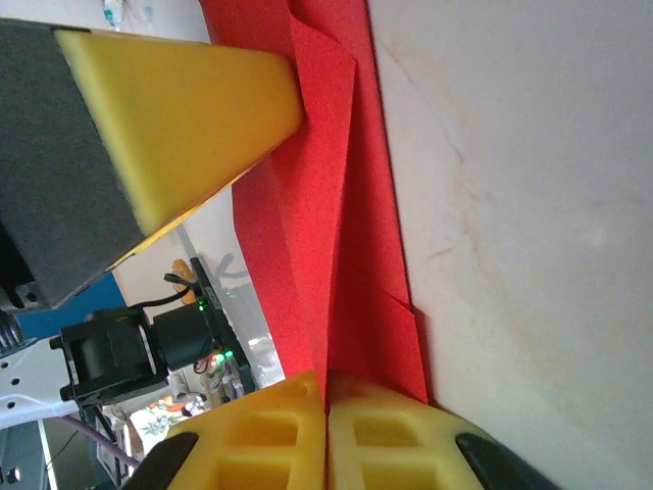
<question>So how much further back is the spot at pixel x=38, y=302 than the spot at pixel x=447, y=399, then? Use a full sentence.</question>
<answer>The depth of the spot at pixel x=38, y=302 minus the depth of the spot at pixel x=447, y=399 comes out to 1.0 inches.</answer>
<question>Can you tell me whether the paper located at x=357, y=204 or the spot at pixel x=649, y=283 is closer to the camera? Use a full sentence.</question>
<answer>In the depth comparison of the paper located at x=357, y=204 and the spot at pixel x=649, y=283, the closer one is the spot at pixel x=649, y=283.</answer>
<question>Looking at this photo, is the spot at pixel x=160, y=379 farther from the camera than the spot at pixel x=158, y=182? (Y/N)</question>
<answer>Y</answer>
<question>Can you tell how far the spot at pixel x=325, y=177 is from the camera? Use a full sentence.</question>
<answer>As far as I can tell, the spot at pixel x=325, y=177 is 3.0 inches from the camera.</answer>
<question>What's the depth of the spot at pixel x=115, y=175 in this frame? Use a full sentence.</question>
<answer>From the lens, the spot at pixel x=115, y=175 is about 2.7 inches away.</answer>
